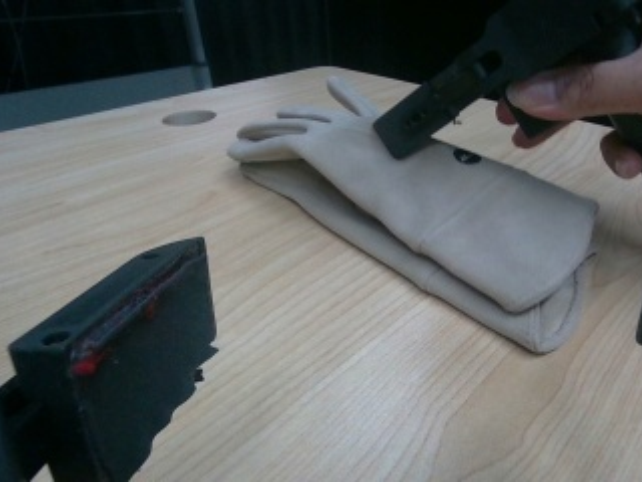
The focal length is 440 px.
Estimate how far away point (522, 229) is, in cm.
19.9
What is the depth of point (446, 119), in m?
0.209
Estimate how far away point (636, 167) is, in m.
0.200
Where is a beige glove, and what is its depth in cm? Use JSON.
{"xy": [480, 231], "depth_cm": 20.2}
